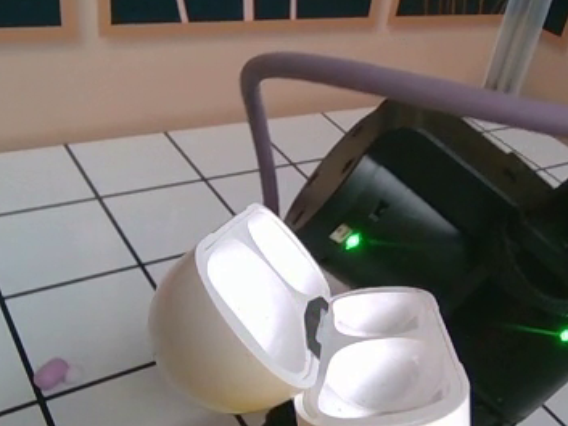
Q1. How far into the scene is pixel (417, 167), counting from the camera?
A1. Roughly 0.200 meters

Q2. Find the distance between pixel (13, 274) and pixel (417, 167).
A2. Roughly 0.382 meters

Q3. What's the distance from my viewpoint to pixel (555, 270)?
A3. Roughly 0.195 meters

Q4. Is pixel (417, 399) more in the foreground than pixel (187, 55)? Return a boolean.
A4. True

Q5. I'm trying to figure out if pixel (116, 420) or pixel (205, 18) is closer to the camera. Which?
A5. Pixel (116, 420)

Q6. How far does the camera sit from pixel (13, 274)?
A6. Roughly 0.492 meters

